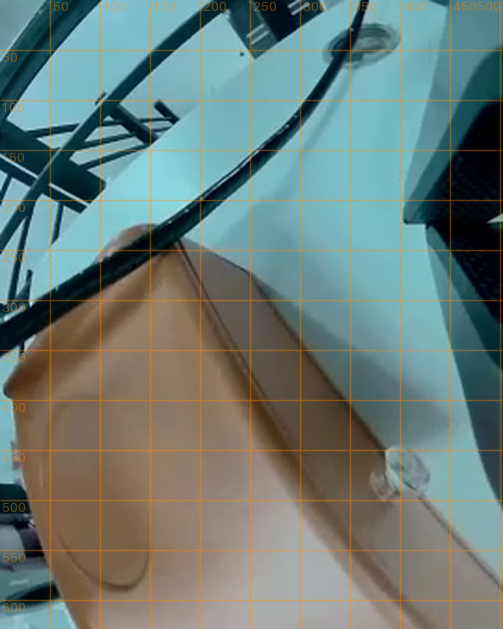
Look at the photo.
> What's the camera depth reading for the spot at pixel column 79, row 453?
I'd estimate 8.9cm.
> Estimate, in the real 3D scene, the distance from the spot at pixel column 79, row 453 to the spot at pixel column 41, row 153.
151.2cm
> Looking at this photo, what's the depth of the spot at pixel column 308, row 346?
12.9cm.
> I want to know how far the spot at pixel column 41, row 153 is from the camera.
It's roughly 101.5cm from the lens.
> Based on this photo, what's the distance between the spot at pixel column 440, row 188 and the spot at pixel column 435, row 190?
About 0.2cm, straight-line.
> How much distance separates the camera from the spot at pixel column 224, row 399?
The depth is 6.9cm.
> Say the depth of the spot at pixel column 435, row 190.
Maybe 7.4cm.
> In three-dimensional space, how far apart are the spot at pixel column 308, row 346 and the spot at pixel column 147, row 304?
Around 7.3cm.
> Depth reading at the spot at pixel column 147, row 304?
It's roughly 8.8cm from the lens.
